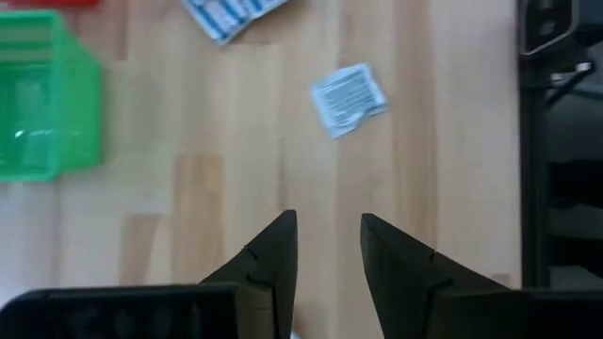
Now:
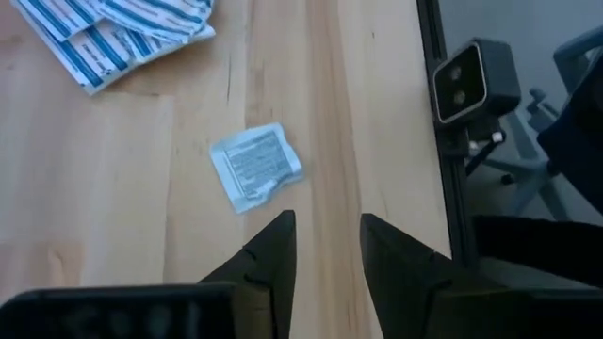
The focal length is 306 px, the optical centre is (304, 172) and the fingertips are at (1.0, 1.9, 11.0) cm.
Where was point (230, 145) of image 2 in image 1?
[325, 83]
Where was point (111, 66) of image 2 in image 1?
[234, 22]
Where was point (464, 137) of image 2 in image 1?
[547, 69]
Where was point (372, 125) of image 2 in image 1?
[454, 62]
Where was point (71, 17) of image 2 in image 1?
out of view
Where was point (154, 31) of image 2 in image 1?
out of view
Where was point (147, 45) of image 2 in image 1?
[259, 2]
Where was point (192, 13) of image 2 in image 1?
out of view
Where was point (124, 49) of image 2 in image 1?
[242, 7]
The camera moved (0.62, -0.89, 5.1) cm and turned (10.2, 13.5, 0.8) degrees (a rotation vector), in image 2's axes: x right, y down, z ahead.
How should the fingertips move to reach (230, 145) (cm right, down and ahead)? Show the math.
In image 1: (325, 83)
Lens distortion: small
Without the rotation = (325, 83) rotated by (-10.2, -13.5, -0.8) degrees = (252, 139)
Parallax in x = 252 - 230 = 22 px
Pixels from centre = 252 - 304 = -52 px
Depth = (focal length × move right - pixels from centre × move ahead) / parallax = (306 × 0.62 - (-52) × 5.1) / 22 = (189.72 - (-265.2)) / 22 = 454.92 / 22 = 20.7 cm
Right of the camera = (x - centre x) × depth / focal length = (230 - 304) × 20.7 / 306 = -5.0 cm
Down from the camera = (y - centre y) × depth / focal length = (145 - 172) × 20.7 / 306 = -1.8 cm
From the fingertips = (right, down, depth) - fingertips = (-5.0, -1.8, 20.7) - (1.0, 1.9, 11.0) = (-6.0, -3.7, 9.7) cm
Between the fingers? no
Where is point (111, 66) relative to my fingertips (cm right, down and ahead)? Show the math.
In image 1: (234, 22)
Lens distortion: small
Without the rotation = (234, 22) rotated by (-10.2, -13.5, -0.8) degrees = (158, 77)
Parallax in x = 158 - 111 = 47 px
Pixels from centre = 158 - 304 = -146 px
Depth = (focal length × move right - pixels from centre × move ahead) / parallax = (306 × 0.62 - (-146) × 5.1) / 47 = (189.72 - (-744.6)) / 47 = 934.32 / 47 = 19.9 cm
Right of the camera ≈ -12.7 cm
Down from the camera ≈ -7.0 cm
From the fingertips = (right, down, depth) - fingertips = (-12.7, -7.0, 19.9) - (1.0, 1.9, 11.0) = (-13.7, -8.9, 8.9) cm
Between the fingers? no
